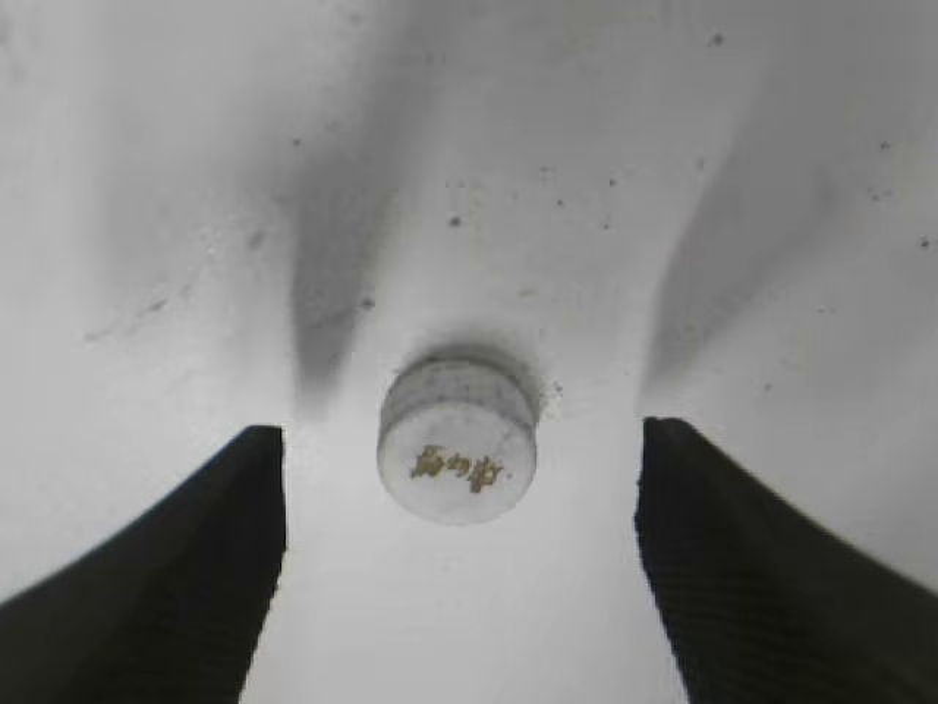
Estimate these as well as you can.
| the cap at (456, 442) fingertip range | 6 mm |
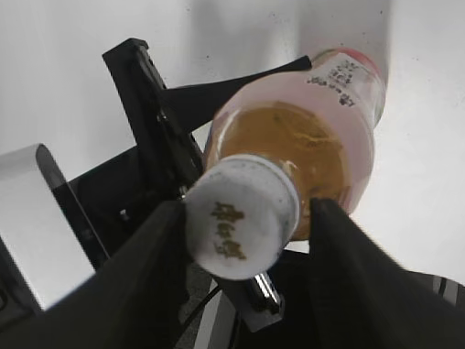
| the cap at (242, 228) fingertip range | 17 mm |
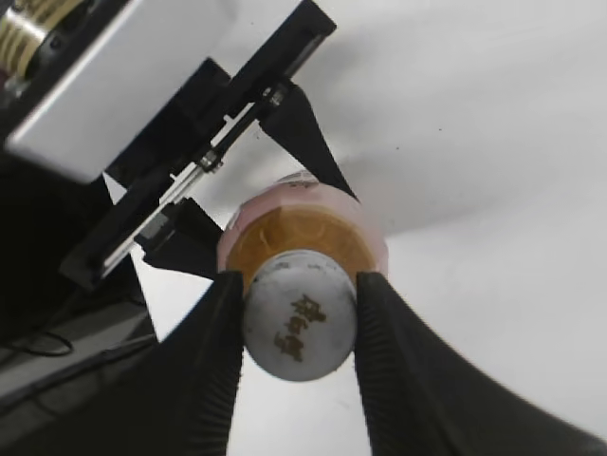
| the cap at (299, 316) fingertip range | 22 mm |
